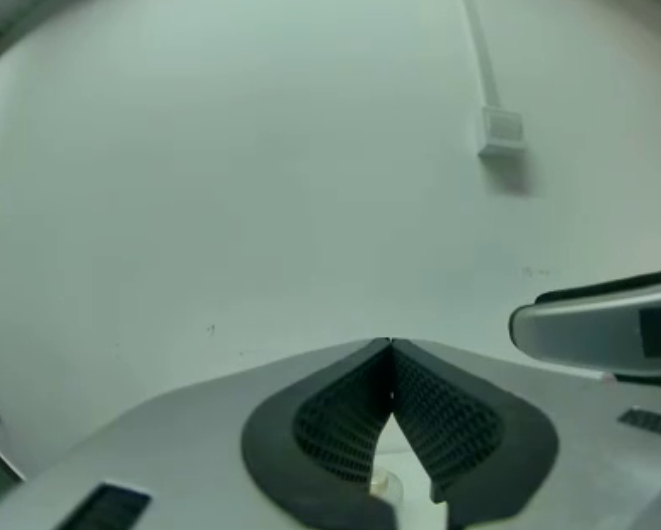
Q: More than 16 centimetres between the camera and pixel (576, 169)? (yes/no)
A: yes
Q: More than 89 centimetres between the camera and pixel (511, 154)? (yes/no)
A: no
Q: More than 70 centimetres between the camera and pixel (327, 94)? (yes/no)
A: no
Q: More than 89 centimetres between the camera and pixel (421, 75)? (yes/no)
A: no
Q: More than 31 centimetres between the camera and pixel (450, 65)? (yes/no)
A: yes
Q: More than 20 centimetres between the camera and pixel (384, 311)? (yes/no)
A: yes
